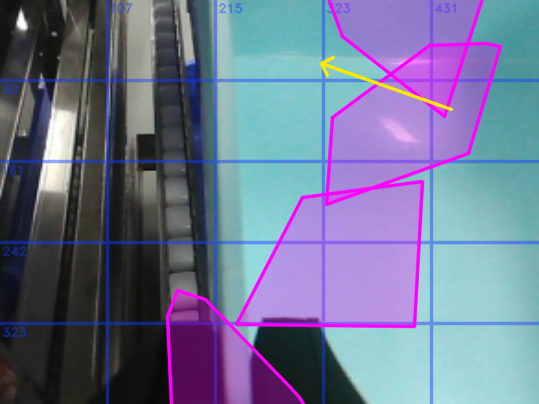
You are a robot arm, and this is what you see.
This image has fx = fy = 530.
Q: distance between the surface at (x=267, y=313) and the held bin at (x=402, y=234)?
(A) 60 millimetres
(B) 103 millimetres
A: (A) 60 millimetres
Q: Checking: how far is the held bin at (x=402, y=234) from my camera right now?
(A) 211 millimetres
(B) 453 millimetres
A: (A) 211 millimetres
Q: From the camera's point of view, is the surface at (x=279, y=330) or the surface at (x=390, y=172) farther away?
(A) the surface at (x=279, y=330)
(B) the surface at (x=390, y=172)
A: (B) the surface at (x=390, y=172)
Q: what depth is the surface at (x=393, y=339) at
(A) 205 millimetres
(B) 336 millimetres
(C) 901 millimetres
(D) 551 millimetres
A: (A) 205 millimetres
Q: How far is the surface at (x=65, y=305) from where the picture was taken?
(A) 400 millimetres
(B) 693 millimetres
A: (A) 400 millimetres
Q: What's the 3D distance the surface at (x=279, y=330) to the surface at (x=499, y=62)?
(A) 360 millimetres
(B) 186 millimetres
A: (B) 186 millimetres
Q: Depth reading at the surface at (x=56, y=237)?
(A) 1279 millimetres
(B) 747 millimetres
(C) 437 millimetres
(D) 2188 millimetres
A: (C) 437 millimetres
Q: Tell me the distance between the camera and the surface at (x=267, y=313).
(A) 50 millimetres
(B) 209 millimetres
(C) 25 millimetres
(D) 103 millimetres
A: (B) 209 millimetres
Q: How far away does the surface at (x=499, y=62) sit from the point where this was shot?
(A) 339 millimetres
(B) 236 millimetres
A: (B) 236 millimetres
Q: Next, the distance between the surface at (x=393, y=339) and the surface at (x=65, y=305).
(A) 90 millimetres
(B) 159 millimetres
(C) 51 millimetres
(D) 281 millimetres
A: (D) 281 millimetres
